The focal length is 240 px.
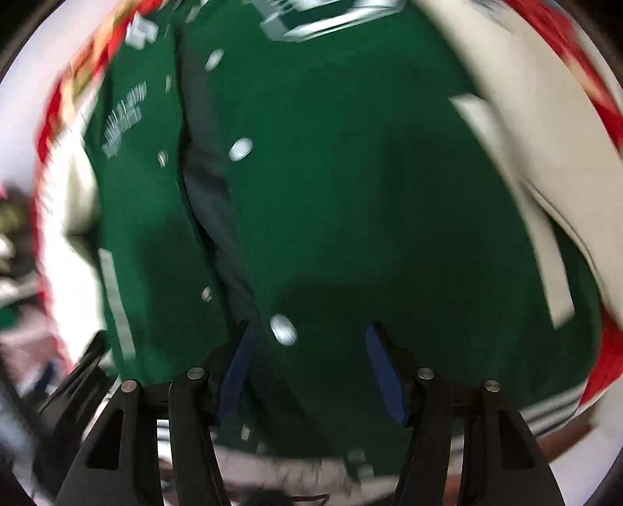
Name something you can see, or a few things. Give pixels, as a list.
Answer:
- jacket (350,202)
- silver snap (284,329)

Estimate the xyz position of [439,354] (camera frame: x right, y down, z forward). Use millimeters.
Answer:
(61, 42, 95)

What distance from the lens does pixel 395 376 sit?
0.238 feet

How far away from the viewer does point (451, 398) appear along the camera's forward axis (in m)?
0.058

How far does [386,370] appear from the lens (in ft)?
0.260

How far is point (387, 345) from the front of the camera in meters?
0.087

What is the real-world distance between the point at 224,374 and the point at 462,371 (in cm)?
10.8

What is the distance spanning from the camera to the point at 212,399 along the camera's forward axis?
2.49 inches

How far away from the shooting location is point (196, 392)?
63 millimetres

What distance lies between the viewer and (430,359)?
96 millimetres

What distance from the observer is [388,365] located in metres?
0.078

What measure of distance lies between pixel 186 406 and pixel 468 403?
0.091m

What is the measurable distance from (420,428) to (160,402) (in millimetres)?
82

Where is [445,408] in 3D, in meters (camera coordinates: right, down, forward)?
(0.041, 0.044, 0.055)

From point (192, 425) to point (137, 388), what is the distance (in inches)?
1.16
